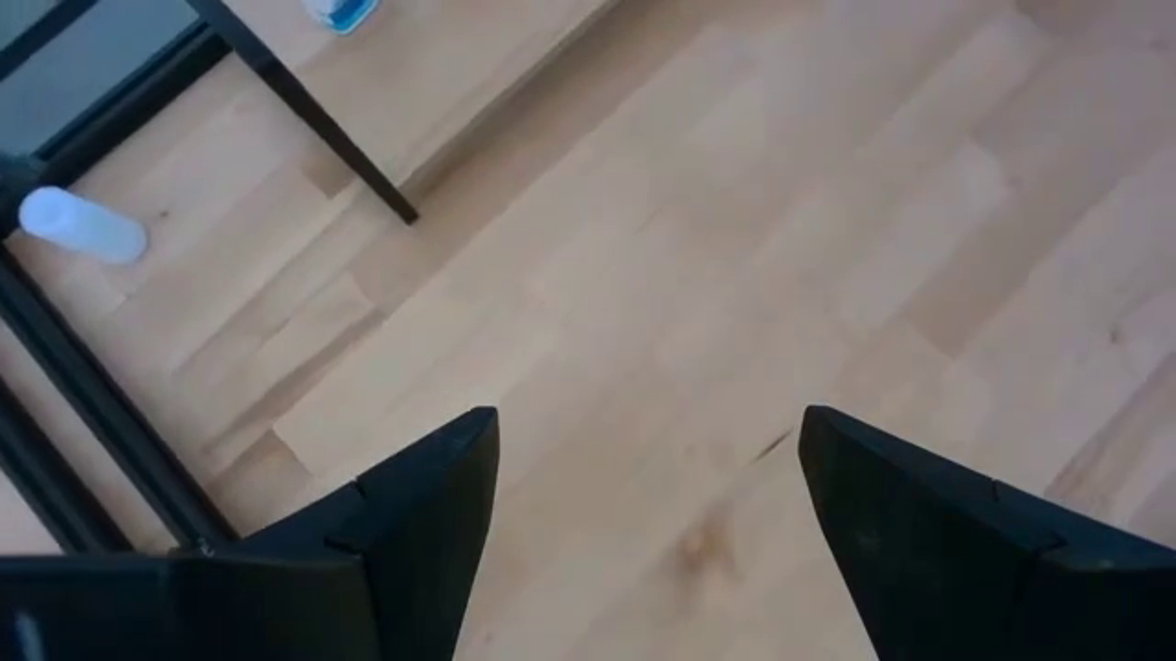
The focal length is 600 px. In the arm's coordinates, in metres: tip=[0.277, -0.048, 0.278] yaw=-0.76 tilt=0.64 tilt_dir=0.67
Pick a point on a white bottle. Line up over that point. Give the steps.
White bottle: pixel (63, 219)
Where the gripper would land: (567, 491)
Error right in the image ~ -0.316 m
Error up in the image ~ 0.162 m
Image right, in the arm's axes = (cos(yaw), sin(yaw)) = (cos(-0.76), sin(-0.76)) = (0.725, -0.689)
Image up, in the arm's axes = (-sin(yaw), cos(yaw)) = (0.689, 0.725)
Move = error right * image right + error up * image up = -0.316 * (0.725, -0.689) + 0.162 * (0.689, 0.725) = (-0.117, 0.335) m
Target = tip + move = (0.277, -0.048) + (-0.117, 0.335) = (0.160, 0.287) m
Distance to move = sqrt((-0.117)**2 + 0.335**2) = 0.355 m
Lined up before the move (within 0.02 m)? 0.355 >= 0.02, so no
